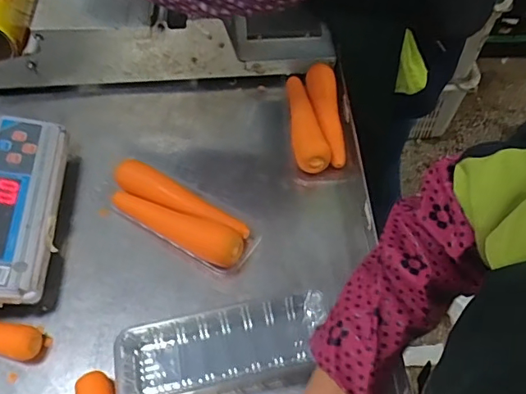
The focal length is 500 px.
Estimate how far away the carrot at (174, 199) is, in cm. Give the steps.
Endpoints: (115, 168), (248, 228)
Physical size: about 19.7 cm
Apparent size = sqrt((248 - 115)^2 + (228 - 168)^2) = 146 px
Distance = focal length * physical size / apparent size = 500 * 19.7 / 146 = 67.5 cm
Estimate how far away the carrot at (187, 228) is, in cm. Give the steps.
Endpoints: (112, 197), (242, 257)
Physical size: about 18.9 cm
Apparent size = sqrt((242 - 112)^2 + (257 - 197)^2) = 143 px
Distance = focal length * physical size / apparent size = 500 * 18.9 / 143 = 66.1 cm
